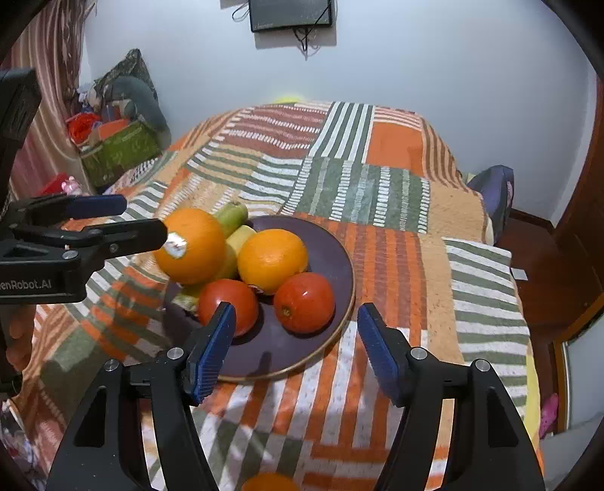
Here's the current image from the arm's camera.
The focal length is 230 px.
the spot at (194, 285) distance to camera (m) = 0.190
3D distance between the spot at (199, 311) and the spot at (401, 368) (m) = 0.151
depth to the spot at (401, 368) (m) = 0.067
